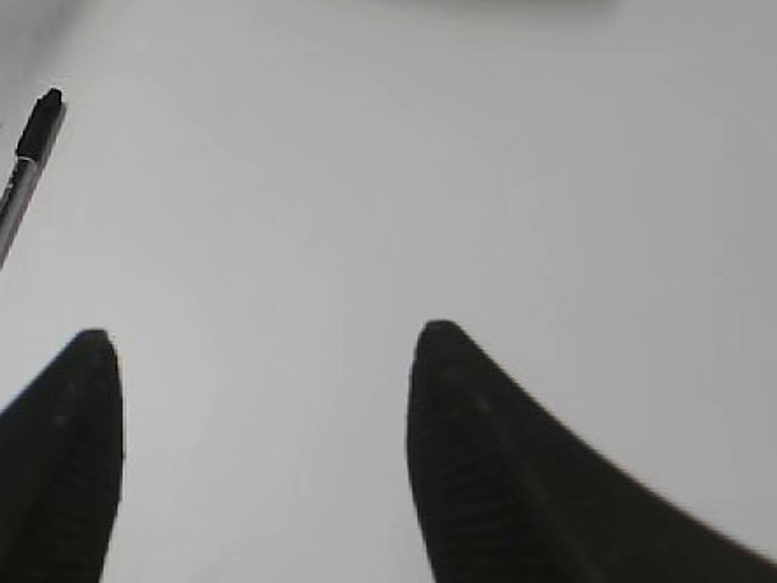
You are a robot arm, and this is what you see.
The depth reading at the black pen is forty-two centimetres.
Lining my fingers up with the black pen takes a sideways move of eleven centimetres to the left.
